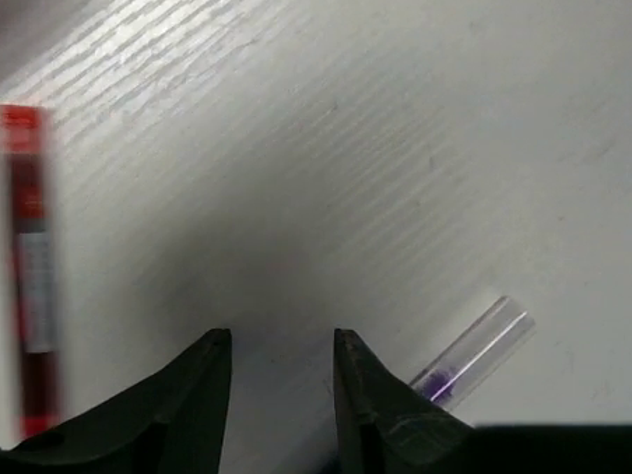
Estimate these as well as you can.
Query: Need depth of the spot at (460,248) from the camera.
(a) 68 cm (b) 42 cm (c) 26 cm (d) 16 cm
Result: (d) 16 cm
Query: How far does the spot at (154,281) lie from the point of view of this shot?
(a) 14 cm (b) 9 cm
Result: (a) 14 cm
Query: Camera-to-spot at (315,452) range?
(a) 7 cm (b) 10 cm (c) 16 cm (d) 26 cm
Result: (c) 16 cm
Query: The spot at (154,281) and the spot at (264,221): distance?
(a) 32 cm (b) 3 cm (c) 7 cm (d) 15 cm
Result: (b) 3 cm
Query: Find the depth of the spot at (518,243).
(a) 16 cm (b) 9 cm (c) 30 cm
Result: (a) 16 cm
